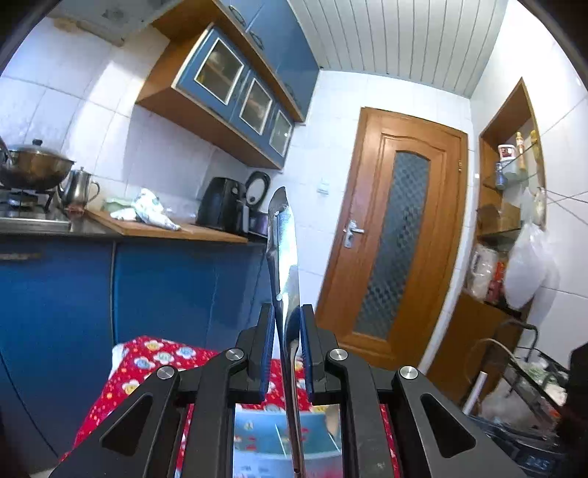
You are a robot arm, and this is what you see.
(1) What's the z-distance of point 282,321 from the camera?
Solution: 11.2 cm
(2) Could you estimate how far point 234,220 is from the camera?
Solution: 118.5 cm
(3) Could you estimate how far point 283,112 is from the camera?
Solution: 137.2 cm
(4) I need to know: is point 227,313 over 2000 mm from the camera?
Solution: no
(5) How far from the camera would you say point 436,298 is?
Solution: 126.8 cm
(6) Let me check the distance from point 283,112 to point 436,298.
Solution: 164.7 cm
